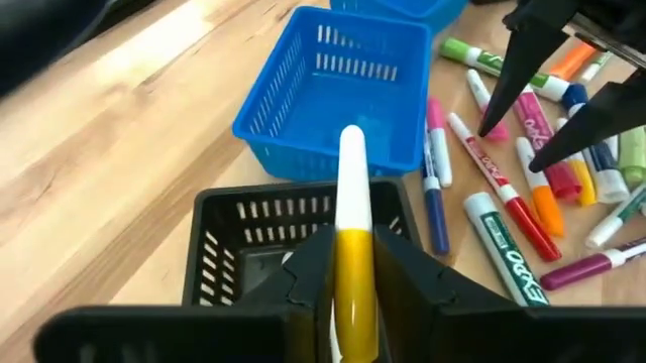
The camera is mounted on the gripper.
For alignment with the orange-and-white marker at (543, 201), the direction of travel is right.
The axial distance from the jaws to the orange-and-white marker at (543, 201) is 11.8 centimeters.
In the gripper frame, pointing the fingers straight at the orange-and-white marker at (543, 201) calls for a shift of 14.6 centimeters to the right and 3.5 centimeters down.
